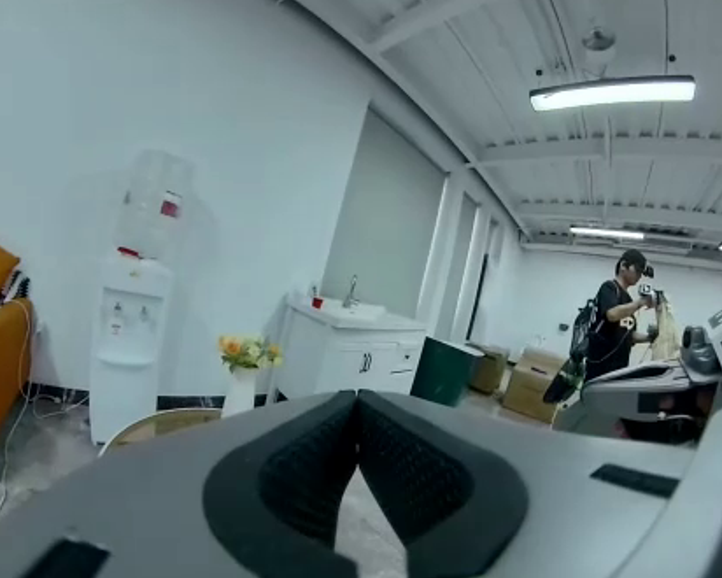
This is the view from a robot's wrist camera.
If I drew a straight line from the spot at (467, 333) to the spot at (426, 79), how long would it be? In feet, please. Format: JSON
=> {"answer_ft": 11.6}
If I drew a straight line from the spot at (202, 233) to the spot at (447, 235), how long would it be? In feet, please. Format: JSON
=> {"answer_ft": 8.2}
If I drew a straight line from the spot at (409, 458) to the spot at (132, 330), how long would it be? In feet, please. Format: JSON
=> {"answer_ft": 4.1}
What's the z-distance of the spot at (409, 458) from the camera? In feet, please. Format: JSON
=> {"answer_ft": 0.3}
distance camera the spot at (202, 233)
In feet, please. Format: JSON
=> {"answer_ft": 4.1}
